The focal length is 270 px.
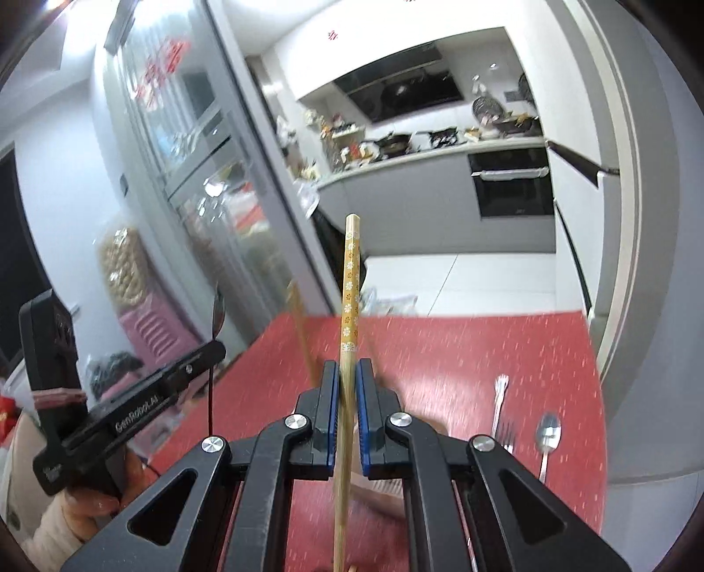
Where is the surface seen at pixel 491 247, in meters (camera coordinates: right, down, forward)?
(1.037, -0.373, 1.688)

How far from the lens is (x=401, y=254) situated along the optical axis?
7.163 feet

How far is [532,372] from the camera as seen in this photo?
1.049 ft

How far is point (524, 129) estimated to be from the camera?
1.16 meters

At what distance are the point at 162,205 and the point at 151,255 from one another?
0.48 meters

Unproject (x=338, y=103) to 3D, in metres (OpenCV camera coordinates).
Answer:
(-0.058, -1.847, 2.041)

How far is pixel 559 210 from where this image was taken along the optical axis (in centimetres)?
80.0

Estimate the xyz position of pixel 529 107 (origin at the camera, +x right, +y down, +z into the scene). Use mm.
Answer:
(1348, -1410, 1236)

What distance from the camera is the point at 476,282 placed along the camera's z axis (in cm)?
152.5

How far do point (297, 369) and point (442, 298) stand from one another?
119.6cm

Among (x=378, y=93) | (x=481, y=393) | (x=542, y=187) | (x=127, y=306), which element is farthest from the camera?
(x=378, y=93)

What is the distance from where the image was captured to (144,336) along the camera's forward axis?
1.16 m

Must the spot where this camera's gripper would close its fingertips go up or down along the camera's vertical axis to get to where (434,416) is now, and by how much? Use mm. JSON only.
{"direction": "down", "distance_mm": 123}

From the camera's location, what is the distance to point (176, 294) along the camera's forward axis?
1.25 m

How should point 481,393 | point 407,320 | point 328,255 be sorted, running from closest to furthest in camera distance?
point 481,393
point 407,320
point 328,255

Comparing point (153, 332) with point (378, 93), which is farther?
point (378, 93)

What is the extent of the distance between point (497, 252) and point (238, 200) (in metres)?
1.69

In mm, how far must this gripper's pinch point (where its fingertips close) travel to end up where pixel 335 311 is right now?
576

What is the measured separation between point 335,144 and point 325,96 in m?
0.53

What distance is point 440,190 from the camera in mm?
1668

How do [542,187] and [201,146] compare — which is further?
[542,187]

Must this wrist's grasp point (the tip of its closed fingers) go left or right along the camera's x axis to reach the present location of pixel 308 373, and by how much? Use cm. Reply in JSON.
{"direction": "left", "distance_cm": 7.3}

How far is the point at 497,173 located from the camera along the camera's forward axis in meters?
1.34

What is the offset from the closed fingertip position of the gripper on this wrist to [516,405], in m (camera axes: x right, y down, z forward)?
(0.230, 0.105, 0.162)

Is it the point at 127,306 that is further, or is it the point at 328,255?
the point at 127,306

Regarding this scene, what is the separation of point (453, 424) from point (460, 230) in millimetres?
1734

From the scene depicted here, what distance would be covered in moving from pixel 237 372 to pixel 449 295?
1285 mm
